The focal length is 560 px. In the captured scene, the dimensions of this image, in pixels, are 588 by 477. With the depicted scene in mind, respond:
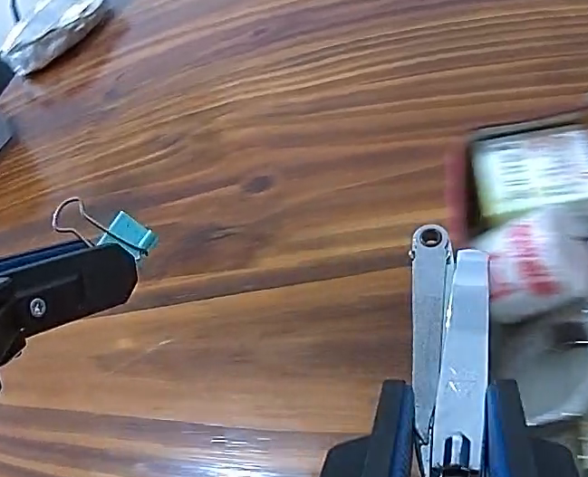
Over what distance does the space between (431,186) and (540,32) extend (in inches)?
6.19

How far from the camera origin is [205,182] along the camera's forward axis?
15.04 inches

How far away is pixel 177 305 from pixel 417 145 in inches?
6.71

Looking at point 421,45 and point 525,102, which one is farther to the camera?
point 421,45

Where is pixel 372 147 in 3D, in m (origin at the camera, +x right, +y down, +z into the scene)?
(0.047, -0.056, 0.334)

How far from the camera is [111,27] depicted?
2.236ft

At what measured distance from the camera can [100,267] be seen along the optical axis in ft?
0.512

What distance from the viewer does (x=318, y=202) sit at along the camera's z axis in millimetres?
325

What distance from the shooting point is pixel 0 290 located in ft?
0.401

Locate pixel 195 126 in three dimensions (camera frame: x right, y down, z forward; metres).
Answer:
(-0.081, -0.087, 0.432)

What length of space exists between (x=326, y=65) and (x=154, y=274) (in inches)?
7.84

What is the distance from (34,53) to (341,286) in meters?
0.617

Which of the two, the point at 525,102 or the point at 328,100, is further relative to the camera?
the point at 328,100

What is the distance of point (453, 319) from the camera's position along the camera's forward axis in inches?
4.94

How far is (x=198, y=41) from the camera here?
0.531 metres

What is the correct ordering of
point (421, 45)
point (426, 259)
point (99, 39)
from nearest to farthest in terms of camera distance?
point (426, 259) < point (421, 45) < point (99, 39)

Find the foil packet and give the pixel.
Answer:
[59,16]

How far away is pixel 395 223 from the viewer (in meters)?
0.293
